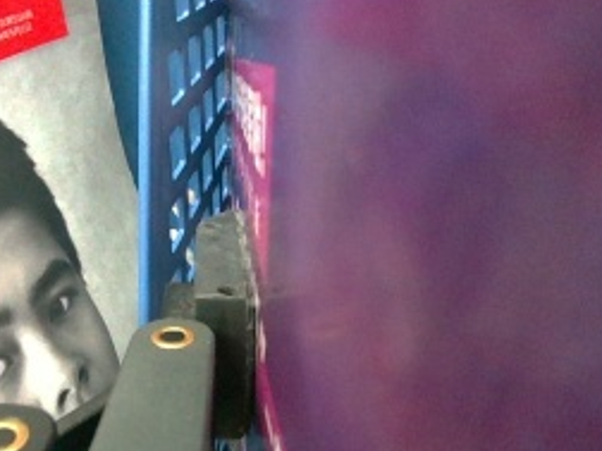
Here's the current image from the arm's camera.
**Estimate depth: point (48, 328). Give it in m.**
0.157m.

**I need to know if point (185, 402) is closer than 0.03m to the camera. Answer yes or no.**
No.

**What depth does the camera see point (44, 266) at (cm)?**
16.1cm.

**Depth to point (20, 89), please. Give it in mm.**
154mm.

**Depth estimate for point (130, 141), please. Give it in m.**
0.202m.

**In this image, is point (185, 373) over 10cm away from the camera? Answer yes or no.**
No.

